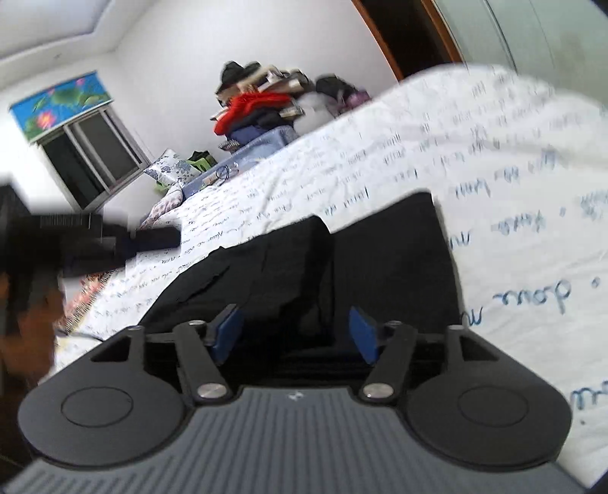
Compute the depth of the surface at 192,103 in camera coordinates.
roughly 2.7 metres

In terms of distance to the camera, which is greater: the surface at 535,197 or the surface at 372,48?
the surface at 372,48

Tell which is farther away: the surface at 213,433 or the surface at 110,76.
the surface at 110,76

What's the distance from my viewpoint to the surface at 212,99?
roughly 2.7 metres

